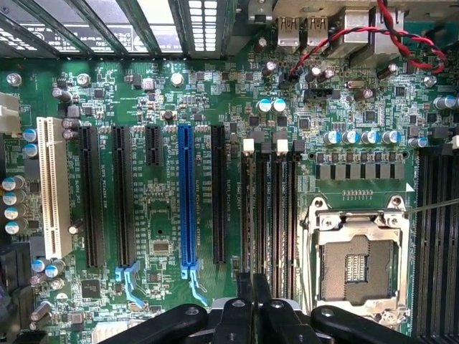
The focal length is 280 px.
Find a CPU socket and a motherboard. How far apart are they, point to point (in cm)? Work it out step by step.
CPU socket: pixel (356, 249), depth ≈ 19.5 cm
Motherboard: pixel (169, 177), depth ≈ 18.6 cm
Offset in the image plane ≈ 13.7 cm
Depth offset = 19.5 - 18.6 = 0.9 cm
Straight-line distance = √(offset in the image plane² + depth offset²) = √(13.7² + 0.9²) = 13.7 cm
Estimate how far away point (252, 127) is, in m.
0.19
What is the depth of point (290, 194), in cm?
18.8
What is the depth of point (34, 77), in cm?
17.5
